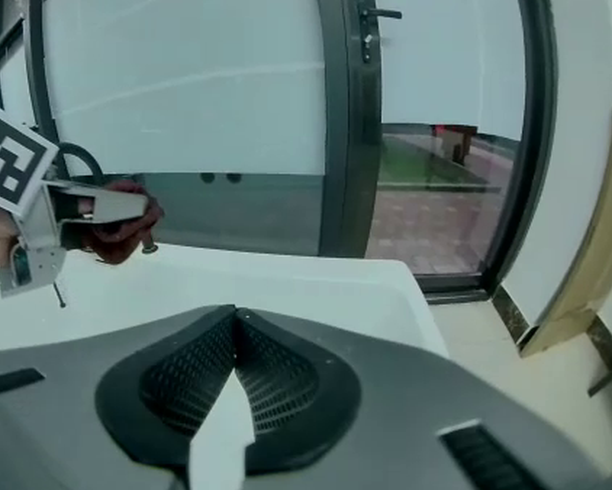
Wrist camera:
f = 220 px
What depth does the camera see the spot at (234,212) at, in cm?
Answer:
~95.8 centimeters.
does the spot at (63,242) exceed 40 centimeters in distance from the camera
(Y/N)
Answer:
N.
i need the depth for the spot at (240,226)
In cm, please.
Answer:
~100.4 centimeters.
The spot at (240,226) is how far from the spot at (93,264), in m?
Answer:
~0.651 meters.
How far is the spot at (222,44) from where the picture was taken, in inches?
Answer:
~21.2 inches.
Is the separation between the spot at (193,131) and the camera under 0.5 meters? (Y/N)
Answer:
N.
